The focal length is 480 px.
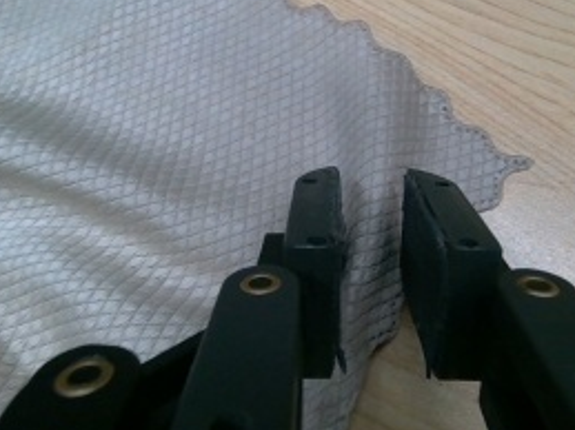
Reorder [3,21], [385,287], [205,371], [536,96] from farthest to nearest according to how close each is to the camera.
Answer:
1. [3,21]
2. [536,96]
3. [385,287]
4. [205,371]

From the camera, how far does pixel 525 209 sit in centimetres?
11.1

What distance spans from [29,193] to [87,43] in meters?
0.055

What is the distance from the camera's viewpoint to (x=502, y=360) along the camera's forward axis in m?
0.067

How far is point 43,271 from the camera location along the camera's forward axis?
10.0 cm

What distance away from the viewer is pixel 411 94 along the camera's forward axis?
0.113 m

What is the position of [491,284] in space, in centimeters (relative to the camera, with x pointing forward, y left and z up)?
(7.1, -3.1, -1.1)

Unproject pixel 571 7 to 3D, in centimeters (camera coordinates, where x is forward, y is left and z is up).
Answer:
(13.0, -8.2, 6.0)

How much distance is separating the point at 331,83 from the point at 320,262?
67mm

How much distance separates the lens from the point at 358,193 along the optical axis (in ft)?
0.328

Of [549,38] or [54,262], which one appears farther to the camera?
[549,38]

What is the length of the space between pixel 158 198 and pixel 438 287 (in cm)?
6.1

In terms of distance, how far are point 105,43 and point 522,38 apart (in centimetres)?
11.8

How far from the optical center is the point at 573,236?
108 mm

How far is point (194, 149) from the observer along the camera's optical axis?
0.362 feet

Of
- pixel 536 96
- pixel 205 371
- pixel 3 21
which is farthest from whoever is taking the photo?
pixel 3 21

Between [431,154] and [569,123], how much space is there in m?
0.045

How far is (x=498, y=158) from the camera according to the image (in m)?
0.116

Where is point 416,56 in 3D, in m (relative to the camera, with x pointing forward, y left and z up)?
(0.129, -0.036, 0.044)

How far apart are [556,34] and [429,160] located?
0.064m

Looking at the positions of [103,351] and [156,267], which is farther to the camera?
[156,267]

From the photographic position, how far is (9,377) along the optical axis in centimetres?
9.3

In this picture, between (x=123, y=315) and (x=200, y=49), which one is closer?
(x=123, y=315)
